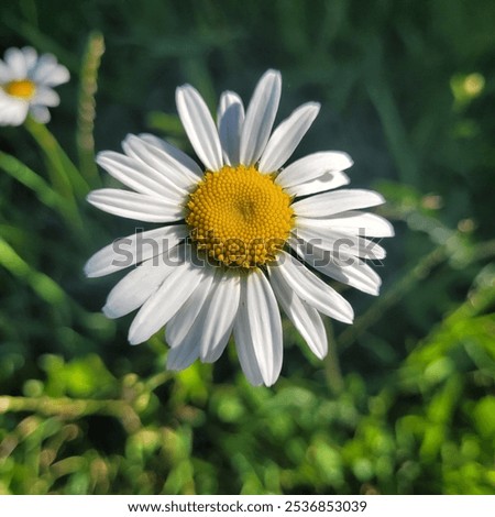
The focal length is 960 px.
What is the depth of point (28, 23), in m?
0.206
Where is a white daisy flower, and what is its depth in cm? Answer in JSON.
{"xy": [237, 233], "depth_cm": 14.2}
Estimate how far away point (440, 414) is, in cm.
17.5
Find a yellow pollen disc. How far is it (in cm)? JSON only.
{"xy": [239, 217], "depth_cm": 14.3}
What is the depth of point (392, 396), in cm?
18.9
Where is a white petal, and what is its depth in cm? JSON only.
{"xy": [259, 330], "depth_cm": 14.0}
